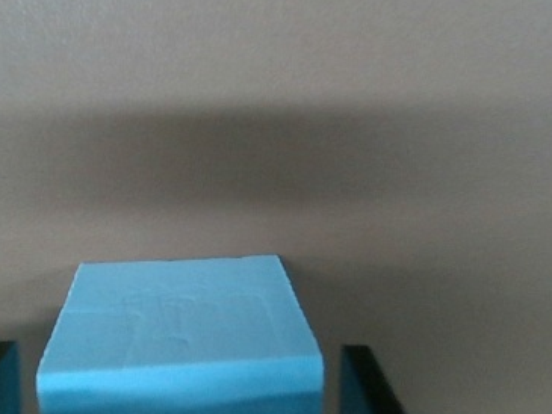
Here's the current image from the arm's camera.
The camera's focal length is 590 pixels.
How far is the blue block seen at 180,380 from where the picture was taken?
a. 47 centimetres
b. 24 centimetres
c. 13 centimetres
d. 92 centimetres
c
